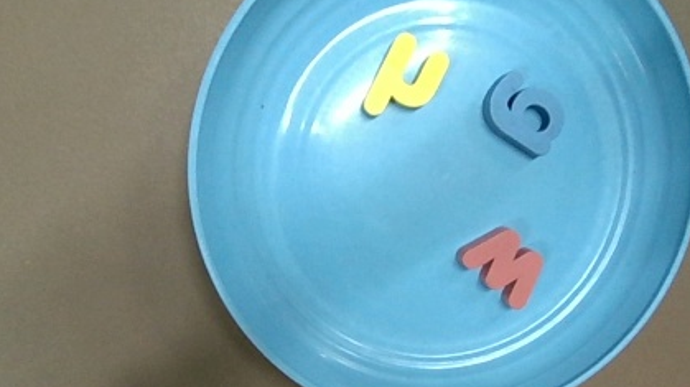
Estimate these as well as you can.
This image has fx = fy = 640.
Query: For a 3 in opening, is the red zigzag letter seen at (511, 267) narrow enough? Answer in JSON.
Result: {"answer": true}
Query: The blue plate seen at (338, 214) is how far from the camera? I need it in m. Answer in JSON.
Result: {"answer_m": 0.253}
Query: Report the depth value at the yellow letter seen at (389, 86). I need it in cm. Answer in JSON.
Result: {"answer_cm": 24.1}
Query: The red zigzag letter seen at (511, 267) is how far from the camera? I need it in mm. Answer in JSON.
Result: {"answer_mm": 262}
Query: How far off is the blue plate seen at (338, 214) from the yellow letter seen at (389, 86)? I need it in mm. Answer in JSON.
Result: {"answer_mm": 53}
